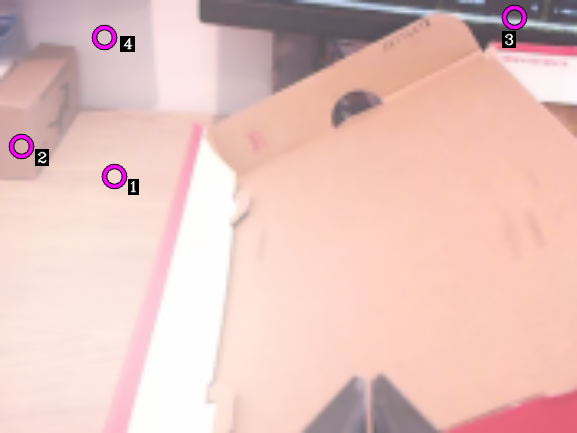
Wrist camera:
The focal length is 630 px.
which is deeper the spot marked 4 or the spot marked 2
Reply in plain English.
The spot marked 4 is farther.
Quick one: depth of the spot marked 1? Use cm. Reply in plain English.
The camera is 47.8 centimetres from the spot marked 1.
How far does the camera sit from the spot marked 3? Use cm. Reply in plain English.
46.4 centimetres or so.
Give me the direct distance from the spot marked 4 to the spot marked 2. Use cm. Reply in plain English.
Approximately 16.4 centimetres.
